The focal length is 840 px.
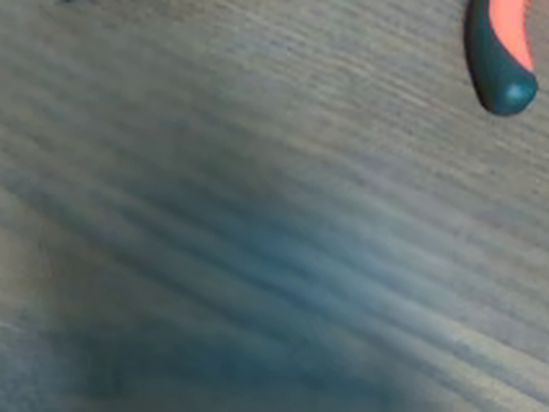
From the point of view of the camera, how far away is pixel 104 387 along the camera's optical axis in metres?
0.176

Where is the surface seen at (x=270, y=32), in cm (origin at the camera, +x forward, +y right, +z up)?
(22.7, -0.2, 4.7)

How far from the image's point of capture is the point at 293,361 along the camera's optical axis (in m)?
0.192

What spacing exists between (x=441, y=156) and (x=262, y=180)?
0.163ft

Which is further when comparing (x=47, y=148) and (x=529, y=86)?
(x=529, y=86)

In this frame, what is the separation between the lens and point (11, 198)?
185 mm

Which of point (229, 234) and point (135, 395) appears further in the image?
point (229, 234)

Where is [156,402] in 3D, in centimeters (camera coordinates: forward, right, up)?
(17.8, -2.5, -4.1)

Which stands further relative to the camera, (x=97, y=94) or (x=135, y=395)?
(x=97, y=94)

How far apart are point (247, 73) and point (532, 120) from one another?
0.263ft

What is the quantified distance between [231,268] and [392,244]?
4.1cm

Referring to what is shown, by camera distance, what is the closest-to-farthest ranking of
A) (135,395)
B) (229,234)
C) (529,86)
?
(135,395) < (229,234) < (529,86)

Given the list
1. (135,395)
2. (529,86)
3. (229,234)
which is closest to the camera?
(135,395)

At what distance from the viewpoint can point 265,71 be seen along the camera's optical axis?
22.1cm

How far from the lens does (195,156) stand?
204 millimetres

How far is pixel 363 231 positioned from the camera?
21.1 centimetres

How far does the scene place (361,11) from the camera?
23.9cm

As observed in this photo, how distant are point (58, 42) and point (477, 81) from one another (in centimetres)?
11.4

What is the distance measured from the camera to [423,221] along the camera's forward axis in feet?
0.714

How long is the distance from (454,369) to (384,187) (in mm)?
46

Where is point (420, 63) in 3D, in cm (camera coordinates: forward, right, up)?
(23.8, 3.9, 3.9)

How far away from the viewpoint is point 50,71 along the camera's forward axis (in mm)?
201

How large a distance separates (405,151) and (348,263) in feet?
0.120
